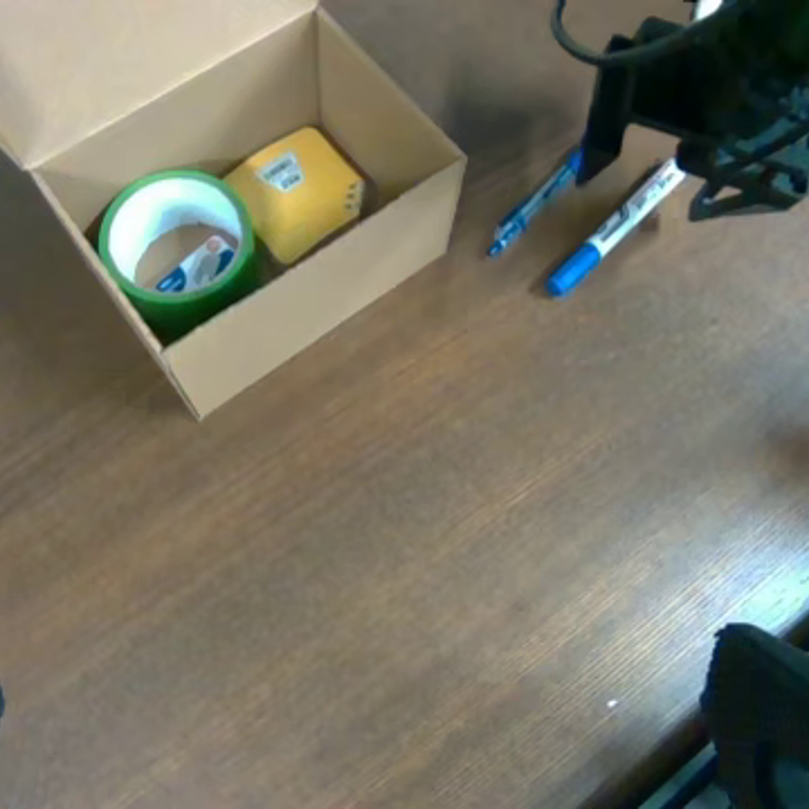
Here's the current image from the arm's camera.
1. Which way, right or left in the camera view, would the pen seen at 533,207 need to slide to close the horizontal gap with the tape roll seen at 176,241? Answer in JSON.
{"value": "left"}
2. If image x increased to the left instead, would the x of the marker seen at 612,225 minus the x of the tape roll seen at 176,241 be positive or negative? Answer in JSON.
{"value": "negative"}
